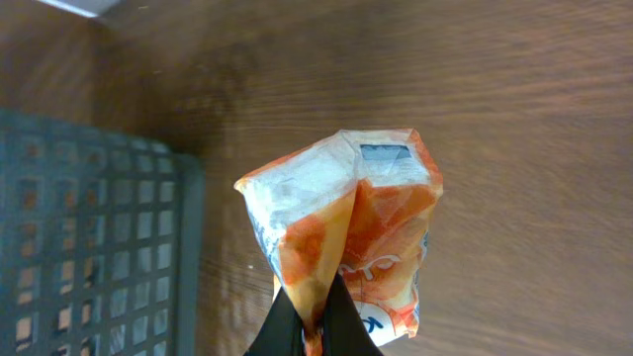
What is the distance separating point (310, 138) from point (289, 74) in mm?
70

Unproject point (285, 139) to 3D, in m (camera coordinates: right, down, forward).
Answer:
(-0.031, -0.037, 0.309)

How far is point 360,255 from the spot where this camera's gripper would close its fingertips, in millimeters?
17

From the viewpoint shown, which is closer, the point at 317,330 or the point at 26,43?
the point at 317,330

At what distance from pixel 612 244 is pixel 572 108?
7.5 cm

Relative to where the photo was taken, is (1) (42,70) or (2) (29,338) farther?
(1) (42,70)

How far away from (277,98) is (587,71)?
23.7 centimetres

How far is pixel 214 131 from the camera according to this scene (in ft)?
1.249

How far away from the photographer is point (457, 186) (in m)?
0.212

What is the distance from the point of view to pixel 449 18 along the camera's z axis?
0.710 feet

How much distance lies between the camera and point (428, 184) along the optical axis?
0.089m

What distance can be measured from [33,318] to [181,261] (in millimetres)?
137

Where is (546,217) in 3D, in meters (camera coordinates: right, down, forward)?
(0.130, 0.022, 0.182)

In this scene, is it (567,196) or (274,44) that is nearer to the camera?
(567,196)

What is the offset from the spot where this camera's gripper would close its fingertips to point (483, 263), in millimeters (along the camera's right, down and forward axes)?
(105, 20, 106)

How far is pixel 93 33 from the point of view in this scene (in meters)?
0.623

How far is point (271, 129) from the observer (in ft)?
1.053

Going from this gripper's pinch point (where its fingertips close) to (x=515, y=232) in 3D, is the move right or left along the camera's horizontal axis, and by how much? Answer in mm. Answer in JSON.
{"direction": "right", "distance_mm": 119}

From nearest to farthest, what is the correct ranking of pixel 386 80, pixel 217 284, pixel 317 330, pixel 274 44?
pixel 317 330 < pixel 386 80 < pixel 274 44 < pixel 217 284

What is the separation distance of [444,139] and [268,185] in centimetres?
16.8

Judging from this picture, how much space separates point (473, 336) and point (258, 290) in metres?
0.204

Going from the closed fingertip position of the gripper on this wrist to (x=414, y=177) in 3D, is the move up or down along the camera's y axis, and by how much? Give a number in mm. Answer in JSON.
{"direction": "up", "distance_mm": 34}

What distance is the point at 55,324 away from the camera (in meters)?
0.267

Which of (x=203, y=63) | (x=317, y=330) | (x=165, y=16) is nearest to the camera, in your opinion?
(x=317, y=330)

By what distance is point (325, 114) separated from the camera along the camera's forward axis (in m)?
0.280

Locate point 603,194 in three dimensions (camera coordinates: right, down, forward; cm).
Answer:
(15.0, 0.8, 16.7)

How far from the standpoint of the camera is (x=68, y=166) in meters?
0.277
